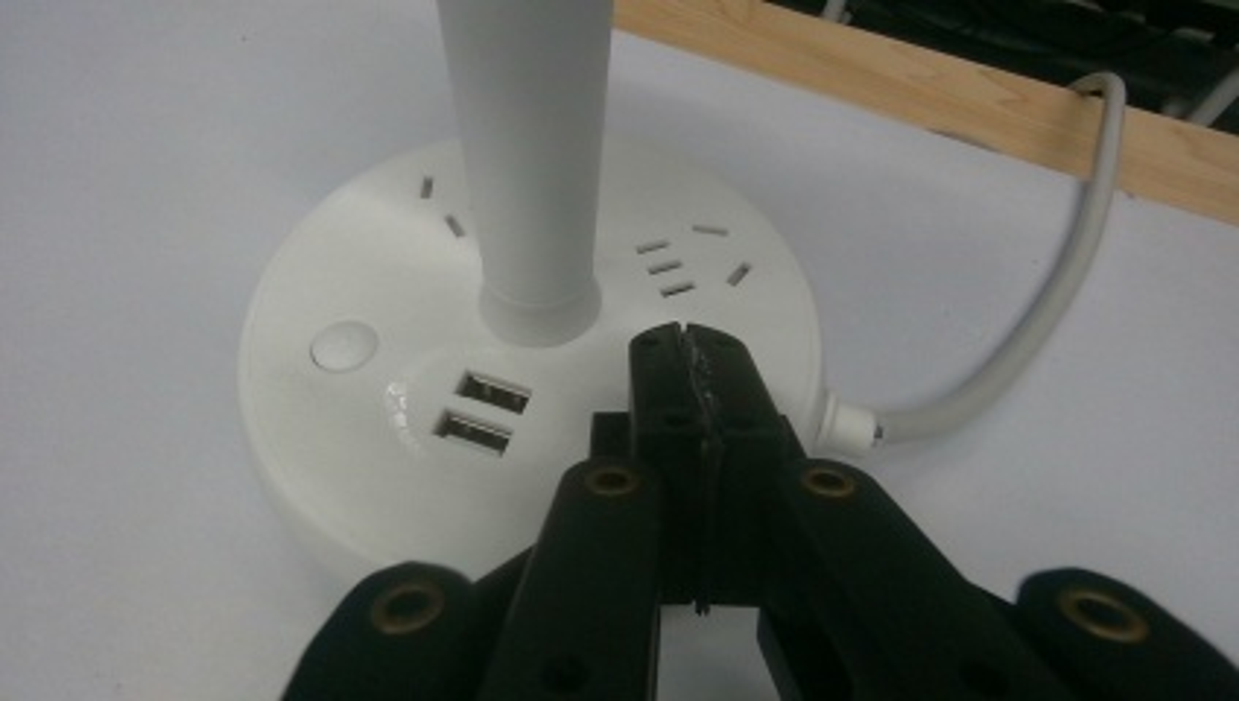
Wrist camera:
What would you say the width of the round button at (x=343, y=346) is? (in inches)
About 0.5 in

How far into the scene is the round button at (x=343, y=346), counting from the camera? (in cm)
About 12.0 cm

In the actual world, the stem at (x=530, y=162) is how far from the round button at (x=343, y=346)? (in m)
About 0.056 m

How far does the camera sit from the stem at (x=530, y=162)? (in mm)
About 90 mm

